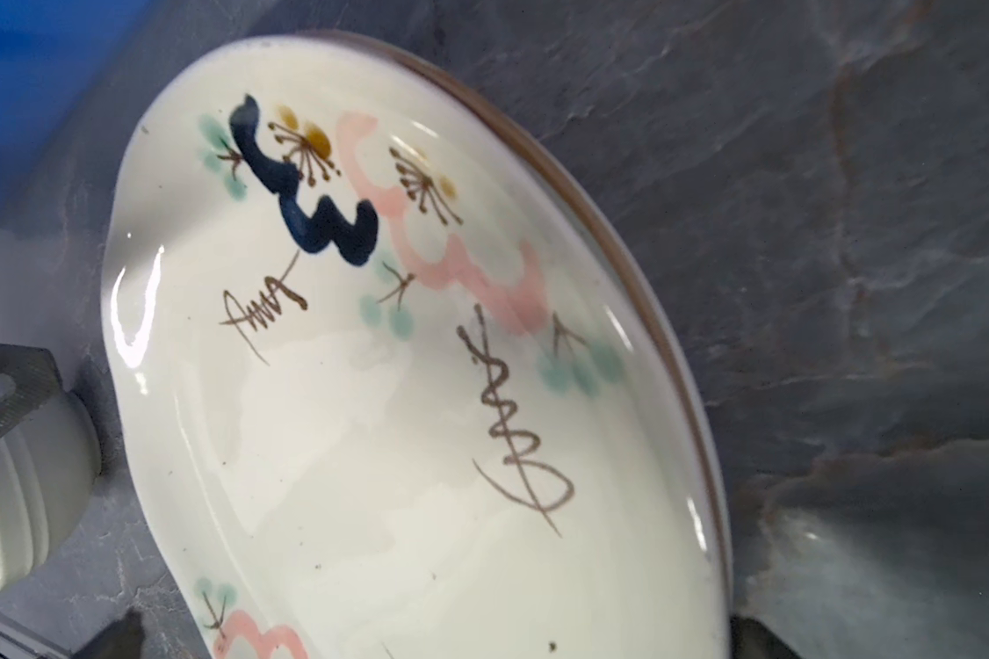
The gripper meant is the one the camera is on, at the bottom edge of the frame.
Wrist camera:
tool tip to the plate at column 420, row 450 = 49 mm.
